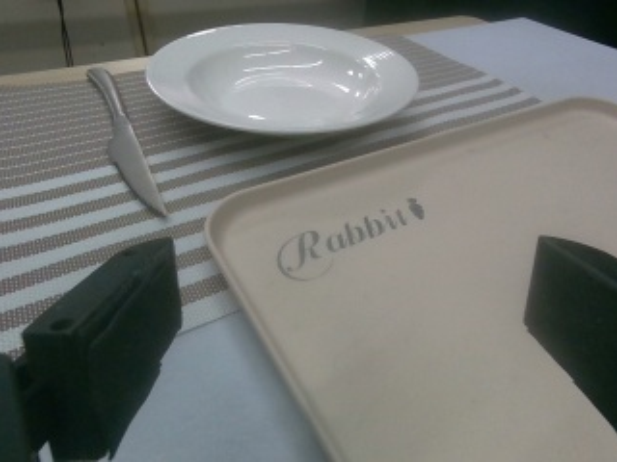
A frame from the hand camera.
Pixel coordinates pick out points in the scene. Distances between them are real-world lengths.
Give me the direct distance from the spot at pixel (51, 137) to the spot at pixel (533, 208). 33.1 centimeters.
Find the depth of the spot at pixel (533, 208). 26.3 centimeters.
Which is farther out, the spot at pixel (228, 343) or the spot at pixel (405, 256)? The spot at pixel (405, 256).
Compute the depth of the spot at pixel (484, 399) in camera coordinates. 16.7 centimeters.
Need depth of the spot at pixel (517, 27) from the camera. 56.7 centimeters.
am i right that the spot at pixel (51, 137) is further from camera than the spot at pixel (378, 308)
Answer yes or no. Yes.
